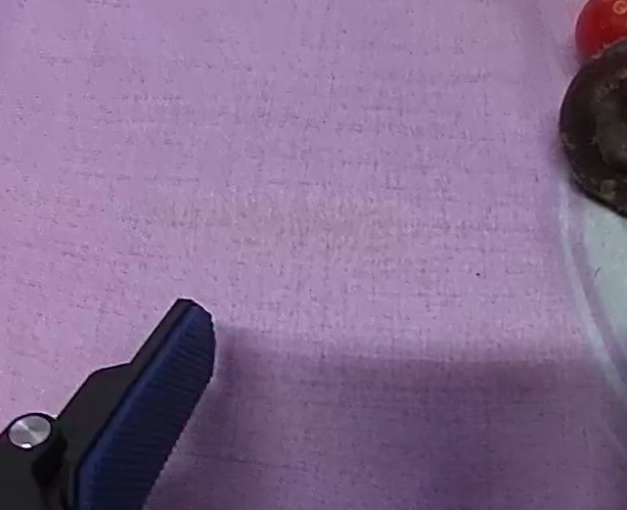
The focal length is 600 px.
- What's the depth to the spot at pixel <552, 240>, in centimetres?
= 13.6
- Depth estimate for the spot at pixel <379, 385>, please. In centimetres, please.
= 12.9
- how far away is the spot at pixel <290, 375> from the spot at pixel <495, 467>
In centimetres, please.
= 4.8
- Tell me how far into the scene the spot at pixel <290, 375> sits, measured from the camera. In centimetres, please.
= 13.3
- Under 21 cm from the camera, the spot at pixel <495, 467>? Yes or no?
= yes
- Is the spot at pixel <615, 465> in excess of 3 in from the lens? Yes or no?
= yes
